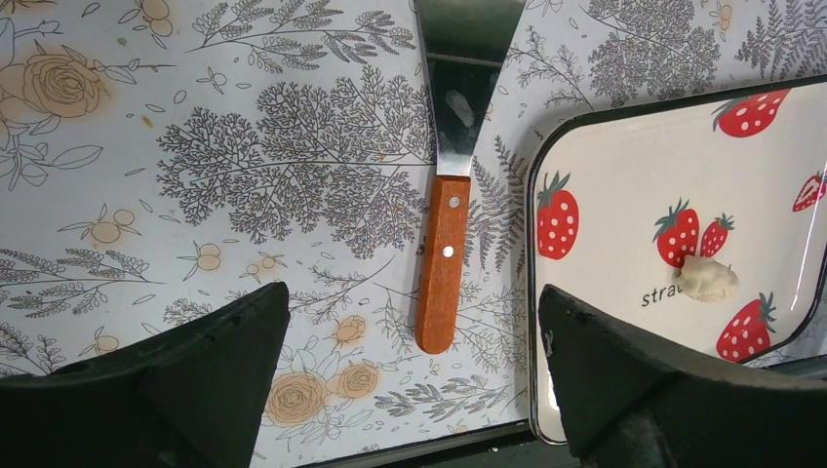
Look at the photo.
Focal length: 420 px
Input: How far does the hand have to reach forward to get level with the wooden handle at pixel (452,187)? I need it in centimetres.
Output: 9.9 cm
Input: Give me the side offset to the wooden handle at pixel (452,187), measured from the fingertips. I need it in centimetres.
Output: 2.3 cm to the right
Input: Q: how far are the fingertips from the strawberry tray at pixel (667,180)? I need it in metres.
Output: 0.269 m
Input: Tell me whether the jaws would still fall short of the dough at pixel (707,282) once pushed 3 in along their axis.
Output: yes
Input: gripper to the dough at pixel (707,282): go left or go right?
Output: right
